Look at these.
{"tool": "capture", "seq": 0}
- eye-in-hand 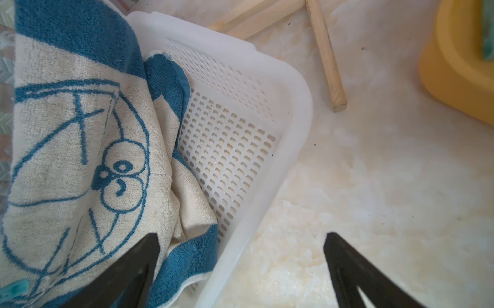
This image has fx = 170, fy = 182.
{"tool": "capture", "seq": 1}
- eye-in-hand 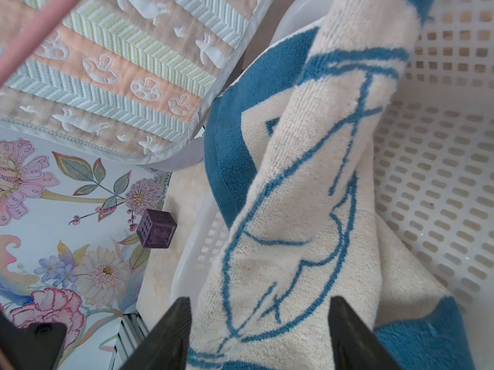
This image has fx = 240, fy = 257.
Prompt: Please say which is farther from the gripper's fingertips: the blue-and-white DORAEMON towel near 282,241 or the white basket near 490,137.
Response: the white basket

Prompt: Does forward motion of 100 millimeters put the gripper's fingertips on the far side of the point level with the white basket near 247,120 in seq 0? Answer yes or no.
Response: no

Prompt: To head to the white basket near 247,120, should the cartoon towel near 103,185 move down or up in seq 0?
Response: up

